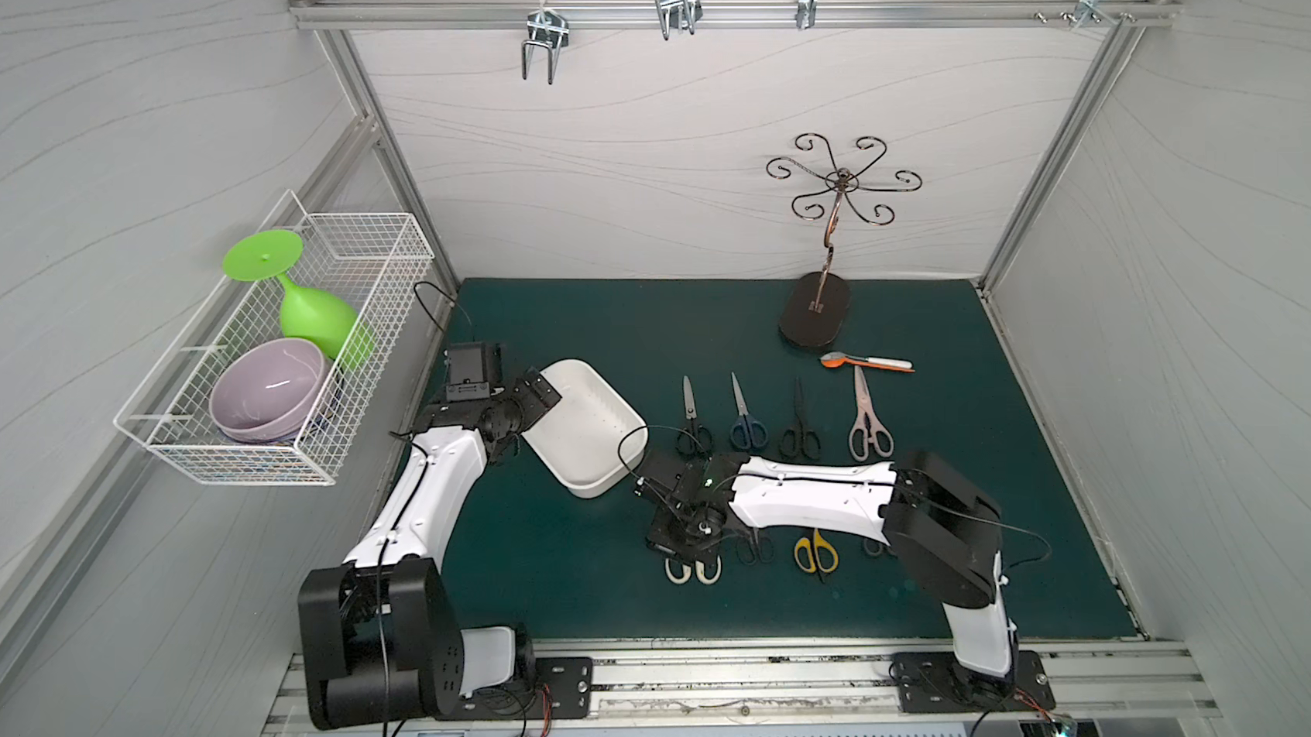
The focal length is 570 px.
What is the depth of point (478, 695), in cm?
68.2
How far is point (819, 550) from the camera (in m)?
0.870
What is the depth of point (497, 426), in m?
0.636
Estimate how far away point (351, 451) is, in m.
0.636
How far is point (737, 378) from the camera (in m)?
1.081
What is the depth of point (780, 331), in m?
1.139
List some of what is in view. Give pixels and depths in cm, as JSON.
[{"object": "brown metal hook stand", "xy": [806, 320], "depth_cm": 117.0}, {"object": "green plastic goblet", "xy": [330, 327], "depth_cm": 63.8}, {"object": "aluminium base rail", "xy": [641, 690], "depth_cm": 76.7}, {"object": "white wire basket", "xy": [308, 329], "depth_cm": 64.7}]
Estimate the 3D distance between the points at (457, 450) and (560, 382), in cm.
46.5
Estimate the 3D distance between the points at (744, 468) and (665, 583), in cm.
31.2
